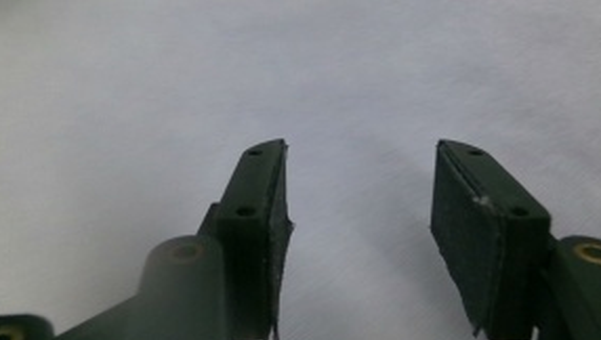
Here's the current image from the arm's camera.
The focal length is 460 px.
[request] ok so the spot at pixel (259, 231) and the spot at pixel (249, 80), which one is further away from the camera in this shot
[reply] spot at pixel (249, 80)
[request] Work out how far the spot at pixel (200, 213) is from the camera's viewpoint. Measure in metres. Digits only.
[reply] 0.167
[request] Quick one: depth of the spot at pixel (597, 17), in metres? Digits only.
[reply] 0.155
